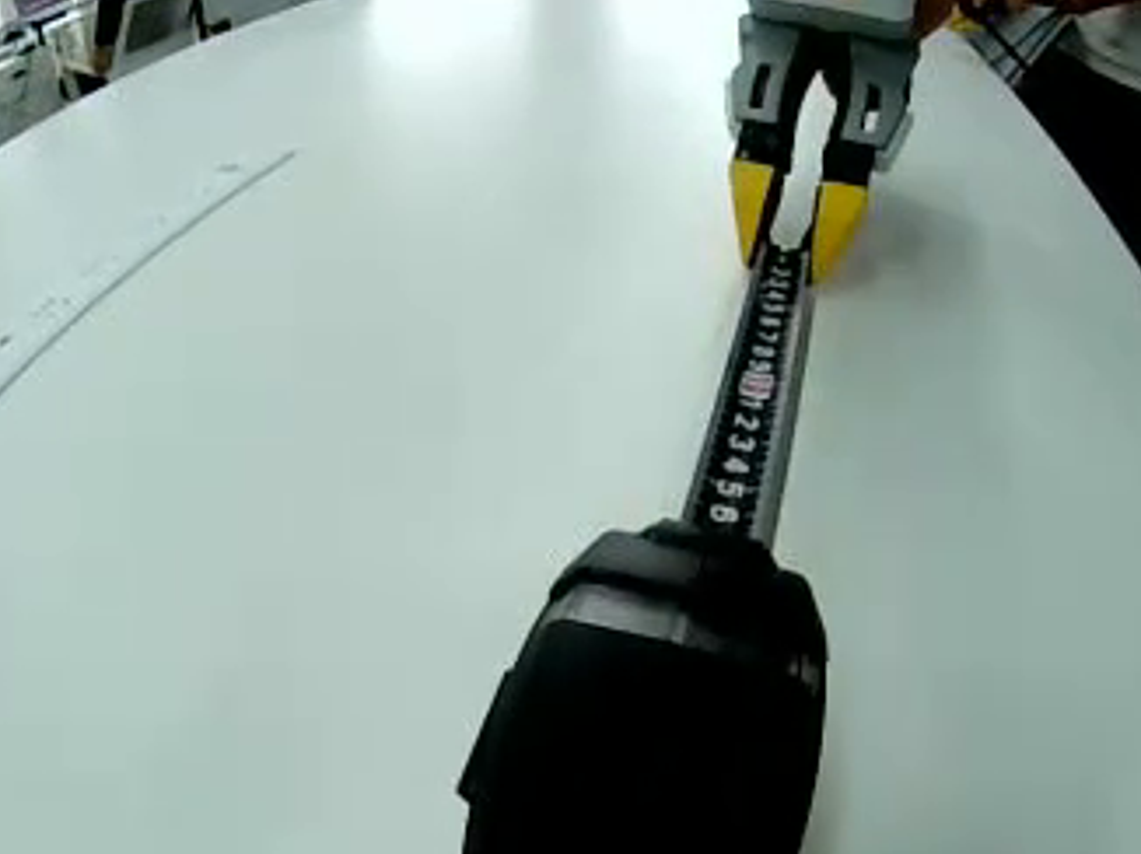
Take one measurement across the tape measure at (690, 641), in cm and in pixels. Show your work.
Actual span ≈ 3.6 cm
Endpoints: (549, 605), (823, 675)
Span in pixels = √((823 - 549)² + (675 - 605)²) = 283 px
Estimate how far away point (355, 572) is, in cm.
20.5
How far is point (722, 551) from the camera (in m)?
0.103
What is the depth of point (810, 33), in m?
0.286
